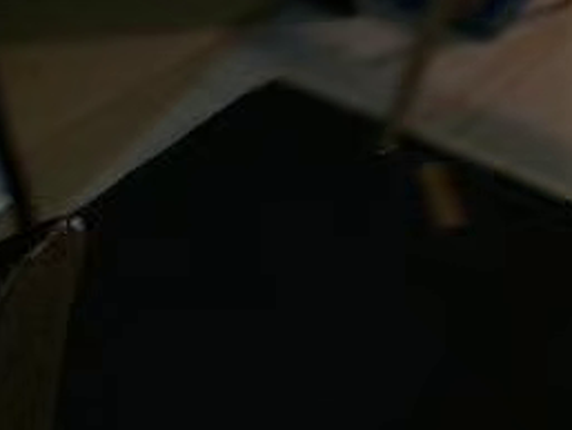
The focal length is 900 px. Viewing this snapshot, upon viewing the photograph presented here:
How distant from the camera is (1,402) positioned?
8.4 centimetres

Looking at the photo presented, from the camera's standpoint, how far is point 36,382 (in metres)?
0.095

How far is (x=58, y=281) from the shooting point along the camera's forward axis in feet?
0.346

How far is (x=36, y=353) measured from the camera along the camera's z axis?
3.79 inches
